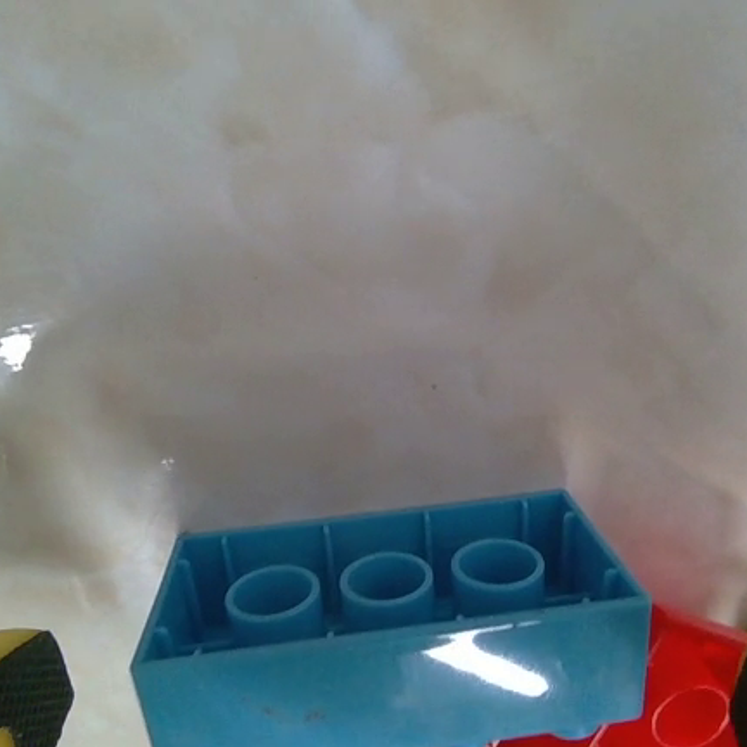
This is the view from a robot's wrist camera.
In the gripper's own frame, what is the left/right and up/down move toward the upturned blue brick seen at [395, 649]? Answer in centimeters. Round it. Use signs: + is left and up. +0, +1
